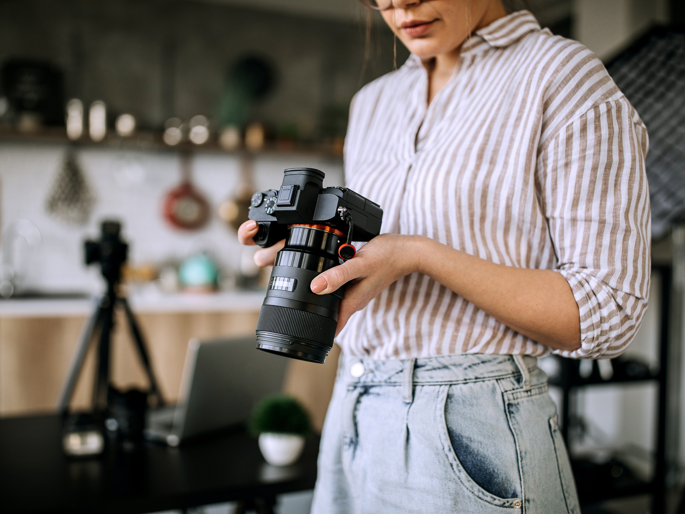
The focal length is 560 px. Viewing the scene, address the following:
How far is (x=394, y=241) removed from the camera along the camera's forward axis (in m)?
0.61

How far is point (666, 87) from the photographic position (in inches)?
49.4

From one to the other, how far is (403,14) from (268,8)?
353 cm

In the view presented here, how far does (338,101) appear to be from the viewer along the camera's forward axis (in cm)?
409

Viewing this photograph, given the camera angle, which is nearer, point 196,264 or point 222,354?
point 222,354

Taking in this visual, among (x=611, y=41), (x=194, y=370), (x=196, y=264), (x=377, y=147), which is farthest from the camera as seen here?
(x=196, y=264)

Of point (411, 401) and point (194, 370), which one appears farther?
point (194, 370)

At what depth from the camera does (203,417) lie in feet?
4.34

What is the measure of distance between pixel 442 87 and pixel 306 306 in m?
0.41

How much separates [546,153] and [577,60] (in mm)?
110

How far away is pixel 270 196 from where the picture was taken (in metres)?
0.65

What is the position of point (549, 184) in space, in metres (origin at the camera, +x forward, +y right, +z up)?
(0.66, 0.24, 0.08)

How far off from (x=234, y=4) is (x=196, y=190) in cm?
129

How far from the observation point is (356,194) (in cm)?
62

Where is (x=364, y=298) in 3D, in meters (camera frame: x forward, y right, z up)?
(0.62, 0.02, -0.05)

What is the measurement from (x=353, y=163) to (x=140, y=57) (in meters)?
3.21

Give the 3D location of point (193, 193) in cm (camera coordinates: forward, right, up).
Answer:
(377, -100, 42)

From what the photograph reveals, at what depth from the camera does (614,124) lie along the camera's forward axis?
0.62 metres

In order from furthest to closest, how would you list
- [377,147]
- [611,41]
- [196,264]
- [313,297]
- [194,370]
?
[196,264]
[611,41]
[194,370]
[377,147]
[313,297]

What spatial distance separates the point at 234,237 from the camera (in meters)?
3.95

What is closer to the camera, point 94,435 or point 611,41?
point 94,435

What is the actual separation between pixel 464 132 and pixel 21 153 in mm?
3471

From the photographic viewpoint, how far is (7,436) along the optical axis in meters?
1.38
